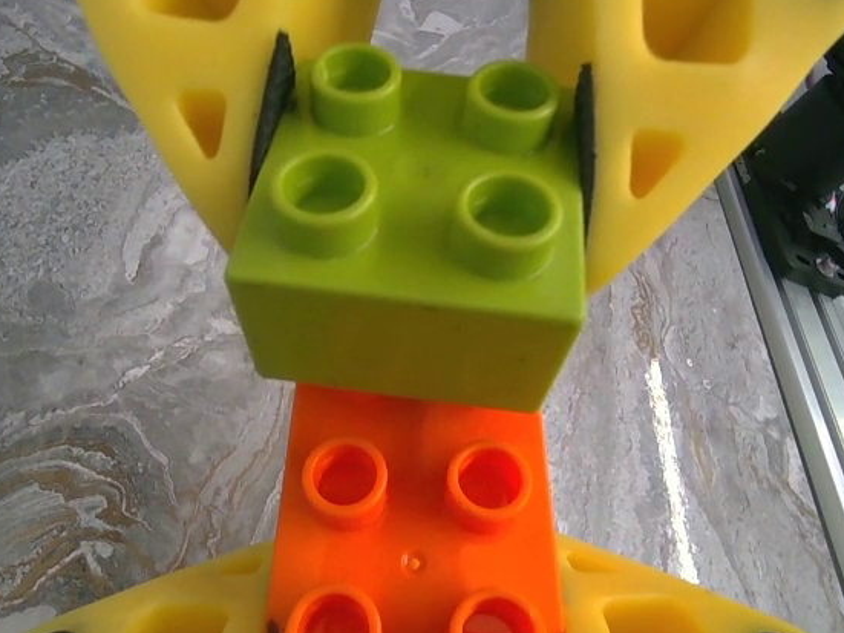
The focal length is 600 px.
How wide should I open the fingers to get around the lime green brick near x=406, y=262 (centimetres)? 3.0 centimetres
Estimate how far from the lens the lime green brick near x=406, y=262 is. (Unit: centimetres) 5.2 centimetres
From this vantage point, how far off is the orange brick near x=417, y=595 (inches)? 2.5 inches
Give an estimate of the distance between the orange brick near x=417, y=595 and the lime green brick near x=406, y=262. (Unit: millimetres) 35 millimetres
